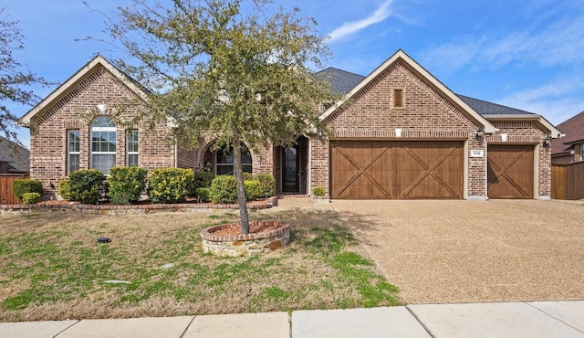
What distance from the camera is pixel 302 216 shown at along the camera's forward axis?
31.8 ft

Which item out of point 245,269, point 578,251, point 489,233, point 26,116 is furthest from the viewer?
point 26,116

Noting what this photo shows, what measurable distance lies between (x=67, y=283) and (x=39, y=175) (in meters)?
10.1

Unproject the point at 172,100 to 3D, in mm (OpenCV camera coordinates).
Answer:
(-2118, -1216, 5758)

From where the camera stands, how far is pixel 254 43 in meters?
5.57

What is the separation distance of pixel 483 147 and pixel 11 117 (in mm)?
16757

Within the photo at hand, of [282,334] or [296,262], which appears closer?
[282,334]

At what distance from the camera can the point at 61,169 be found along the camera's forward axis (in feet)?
42.0

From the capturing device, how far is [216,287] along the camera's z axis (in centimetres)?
468

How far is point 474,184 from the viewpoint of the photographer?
1321 cm

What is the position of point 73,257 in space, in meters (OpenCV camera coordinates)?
(-4.30, 1.73, 6.41)

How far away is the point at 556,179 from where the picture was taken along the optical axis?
1518 centimetres

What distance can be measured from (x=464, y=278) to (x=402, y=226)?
3.44 m

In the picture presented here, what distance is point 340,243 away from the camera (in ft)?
22.5

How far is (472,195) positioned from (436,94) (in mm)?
4320

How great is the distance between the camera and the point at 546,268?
545 centimetres

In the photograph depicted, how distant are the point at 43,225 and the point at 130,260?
4791mm

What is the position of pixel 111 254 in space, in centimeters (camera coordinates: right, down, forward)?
(-363, 172, 657)

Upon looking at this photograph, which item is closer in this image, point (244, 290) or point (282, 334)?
point (282, 334)

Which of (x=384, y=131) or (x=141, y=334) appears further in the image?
(x=384, y=131)

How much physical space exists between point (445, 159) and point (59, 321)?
1342 cm

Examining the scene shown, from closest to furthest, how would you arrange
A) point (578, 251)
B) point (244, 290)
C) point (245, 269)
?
point (244, 290) < point (245, 269) < point (578, 251)

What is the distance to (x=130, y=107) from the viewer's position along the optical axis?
6.48m
